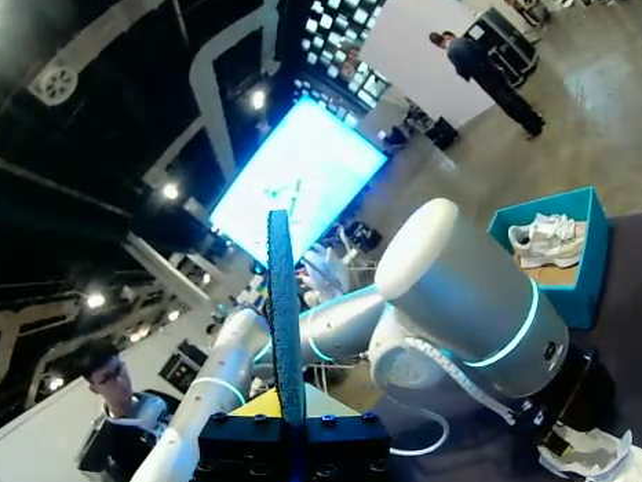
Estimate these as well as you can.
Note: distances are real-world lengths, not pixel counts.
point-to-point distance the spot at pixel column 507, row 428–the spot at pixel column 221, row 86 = 6.35 m.
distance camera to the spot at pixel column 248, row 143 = 6.92 m.
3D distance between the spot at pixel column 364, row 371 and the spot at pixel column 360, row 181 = 1.80 m.
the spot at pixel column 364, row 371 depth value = 2.55 m.
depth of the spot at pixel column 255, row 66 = 5.49 m.
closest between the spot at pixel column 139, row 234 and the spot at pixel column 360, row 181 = The spot at pixel column 360, row 181.
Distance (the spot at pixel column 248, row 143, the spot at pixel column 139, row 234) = 3.45 m.
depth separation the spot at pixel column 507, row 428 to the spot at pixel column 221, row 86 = 4.68 m.
